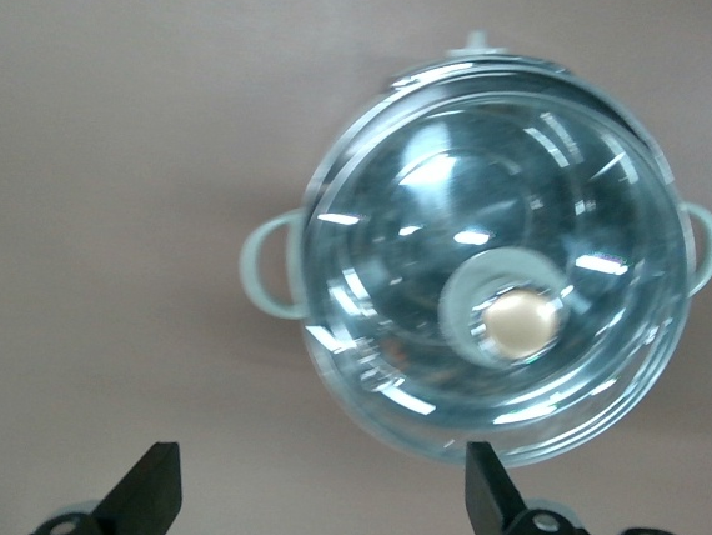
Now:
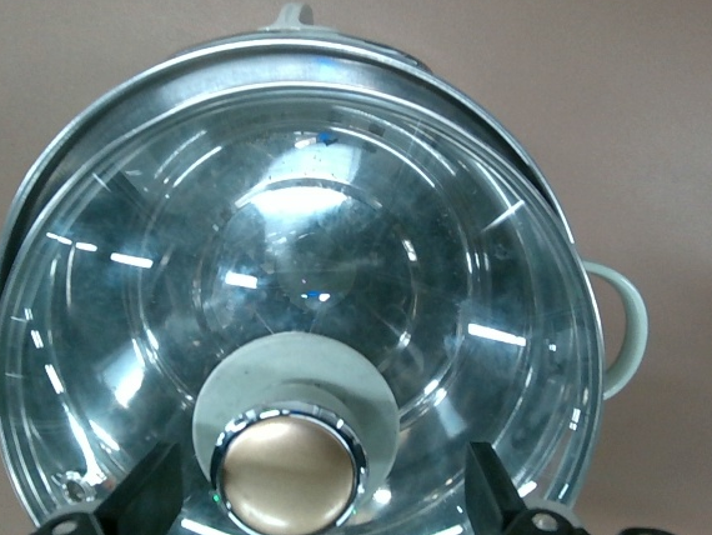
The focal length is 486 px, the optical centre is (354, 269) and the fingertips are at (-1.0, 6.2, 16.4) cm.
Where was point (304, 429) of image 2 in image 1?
[528, 295]
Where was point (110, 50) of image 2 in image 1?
[308, 57]
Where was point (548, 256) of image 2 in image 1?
[648, 194]
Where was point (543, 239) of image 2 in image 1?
[645, 182]
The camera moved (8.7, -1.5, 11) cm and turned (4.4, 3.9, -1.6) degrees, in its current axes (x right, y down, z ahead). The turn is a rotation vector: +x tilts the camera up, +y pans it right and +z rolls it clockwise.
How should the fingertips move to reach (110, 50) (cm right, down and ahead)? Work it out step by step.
In image 1: (308, 57)
Lens distortion: small
With the camera's turn undone = (308, 57) rotated by (-4.4, -3.9, 1.6) degrees = (282, 97)
Shift in x = 282 - 110 = 172 px
Pixels from centre = 282 - 354 = -72 px
Depth = (focal length · move right - pixels from centre · move ahead) / shift = (486 · 8.7 - (-72) · 11) / 172 = (4228.2 - (-792)) / 172 = 5020.2 / 172 = 29.2 cm
Right of the camera ≈ -14.9 cm
Down from the camera ≈ -13.3 cm
From the fingertips = (right, down, depth) - fingertips = (-14.9, -13.3, 29.2) - (-1.0, 6.2, 16.4) = (-13.9, -19.5, 12.8) cm
Is that point where the fingertips would close? no
